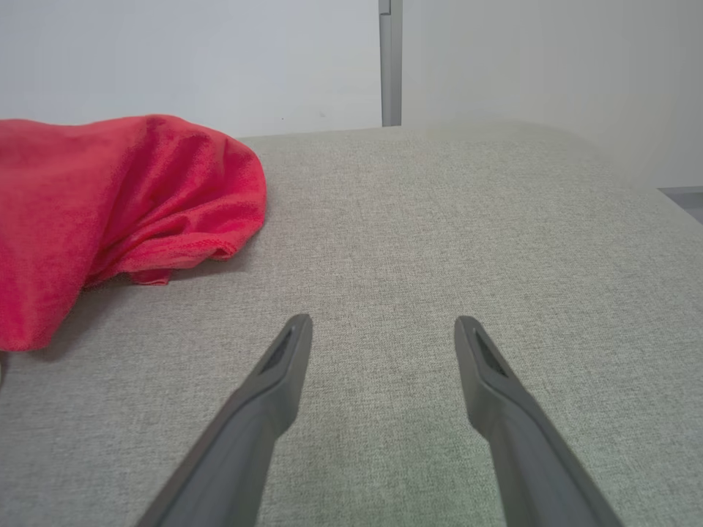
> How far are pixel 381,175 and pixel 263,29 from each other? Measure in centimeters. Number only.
37.3
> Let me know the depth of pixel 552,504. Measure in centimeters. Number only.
5.4
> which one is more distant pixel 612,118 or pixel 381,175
pixel 612,118
